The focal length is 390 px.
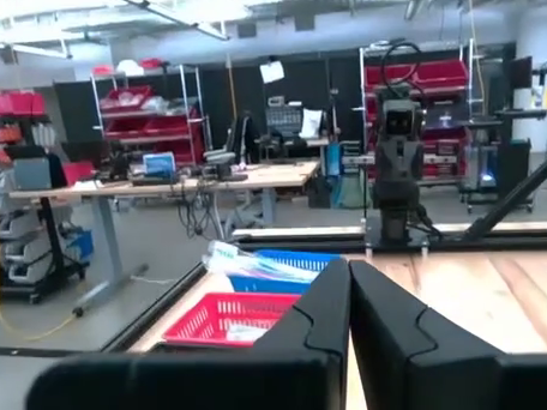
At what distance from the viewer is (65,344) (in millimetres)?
2226

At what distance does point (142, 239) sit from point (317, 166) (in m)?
2.250

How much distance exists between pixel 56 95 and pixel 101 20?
1.027 meters

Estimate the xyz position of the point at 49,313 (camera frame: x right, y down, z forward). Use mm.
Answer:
(-1418, 695, 2609)

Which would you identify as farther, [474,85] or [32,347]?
[474,85]

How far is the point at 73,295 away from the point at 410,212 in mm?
2719

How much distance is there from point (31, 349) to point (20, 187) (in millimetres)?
967

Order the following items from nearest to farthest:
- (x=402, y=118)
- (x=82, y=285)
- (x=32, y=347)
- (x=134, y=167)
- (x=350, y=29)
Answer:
(x=402, y=118), (x=32, y=347), (x=134, y=167), (x=82, y=285), (x=350, y=29)

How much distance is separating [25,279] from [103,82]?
2.728m

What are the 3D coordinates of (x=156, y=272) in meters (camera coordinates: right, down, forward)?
(-0.890, 0.524, 3.086)

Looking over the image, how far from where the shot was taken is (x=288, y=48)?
4588mm

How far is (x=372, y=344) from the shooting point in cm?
7.4

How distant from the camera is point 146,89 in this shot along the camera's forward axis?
4.538 m

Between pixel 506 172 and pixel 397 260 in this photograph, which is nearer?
pixel 397 260

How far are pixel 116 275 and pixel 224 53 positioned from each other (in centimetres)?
297.3

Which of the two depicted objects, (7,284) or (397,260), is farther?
(7,284)

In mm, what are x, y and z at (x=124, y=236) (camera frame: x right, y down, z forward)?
(-1496, 324, 4094)

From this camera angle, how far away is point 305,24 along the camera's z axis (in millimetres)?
4518

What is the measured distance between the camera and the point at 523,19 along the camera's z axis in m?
4.058

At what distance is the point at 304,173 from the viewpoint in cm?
224.1

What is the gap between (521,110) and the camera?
11.194 feet

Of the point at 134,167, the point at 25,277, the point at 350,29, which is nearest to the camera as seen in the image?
the point at 134,167

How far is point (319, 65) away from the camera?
13.933 ft
